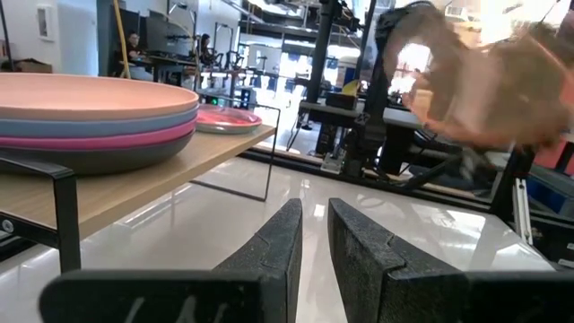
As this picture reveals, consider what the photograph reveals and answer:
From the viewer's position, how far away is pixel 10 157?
0.18 m

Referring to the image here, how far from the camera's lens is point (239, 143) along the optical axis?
0.39 meters

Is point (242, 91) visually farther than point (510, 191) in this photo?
Yes

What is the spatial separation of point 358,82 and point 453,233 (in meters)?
0.74

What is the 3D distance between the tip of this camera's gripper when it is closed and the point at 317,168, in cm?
66.9

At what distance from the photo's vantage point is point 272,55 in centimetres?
423.8

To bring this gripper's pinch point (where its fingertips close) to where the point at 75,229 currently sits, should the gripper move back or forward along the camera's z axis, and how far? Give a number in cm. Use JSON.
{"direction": "forward", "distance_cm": 6.4}

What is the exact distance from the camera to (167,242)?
397mm

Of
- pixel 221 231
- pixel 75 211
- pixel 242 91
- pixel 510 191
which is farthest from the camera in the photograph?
pixel 242 91

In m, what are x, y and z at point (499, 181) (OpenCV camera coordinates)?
(0.519, 0.042, 0.711)

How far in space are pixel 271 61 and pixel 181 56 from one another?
1.27m

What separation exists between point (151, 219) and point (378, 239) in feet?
1.46

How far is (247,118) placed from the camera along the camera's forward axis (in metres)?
0.48

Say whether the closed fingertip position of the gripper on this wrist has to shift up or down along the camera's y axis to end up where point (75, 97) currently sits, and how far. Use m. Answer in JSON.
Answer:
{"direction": "up", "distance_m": 0.086}

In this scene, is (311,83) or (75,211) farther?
(311,83)

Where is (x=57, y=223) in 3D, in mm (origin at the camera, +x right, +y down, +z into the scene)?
(-134, 34, 167)

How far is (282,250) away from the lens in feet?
0.22

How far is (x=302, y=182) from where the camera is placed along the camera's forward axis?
2.279ft

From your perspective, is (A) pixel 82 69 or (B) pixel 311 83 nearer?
(B) pixel 311 83

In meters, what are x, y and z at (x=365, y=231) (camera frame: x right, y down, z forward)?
(0.020, 0.018, 0.077)

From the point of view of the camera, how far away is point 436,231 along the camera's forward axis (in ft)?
1.85

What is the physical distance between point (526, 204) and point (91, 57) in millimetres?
6171

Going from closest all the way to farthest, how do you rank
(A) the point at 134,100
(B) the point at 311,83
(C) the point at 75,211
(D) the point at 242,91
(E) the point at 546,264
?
(C) the point at 75,211
(A) the point at 134,100
(E) the point at 546,264
(B) the point at 311,83
(D) the point at 242,91

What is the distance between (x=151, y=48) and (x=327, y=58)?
3484 millimetres

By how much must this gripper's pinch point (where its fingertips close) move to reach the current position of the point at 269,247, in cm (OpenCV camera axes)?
(-1.5, 0.0, -4.2)

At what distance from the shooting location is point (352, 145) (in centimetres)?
74.4

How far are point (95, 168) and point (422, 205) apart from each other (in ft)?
2.19
